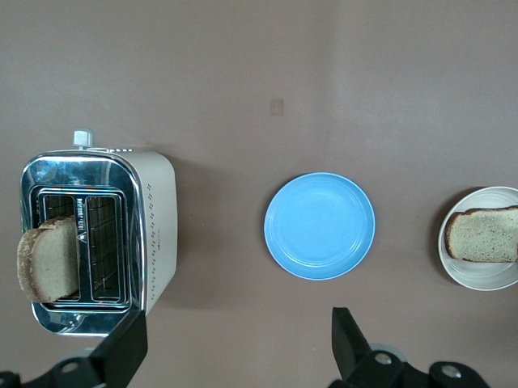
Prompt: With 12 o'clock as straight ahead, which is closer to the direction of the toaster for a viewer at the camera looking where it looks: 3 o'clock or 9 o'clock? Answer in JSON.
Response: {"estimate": "9 o'clock"}

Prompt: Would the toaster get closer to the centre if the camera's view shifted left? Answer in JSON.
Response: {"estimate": "yes"}

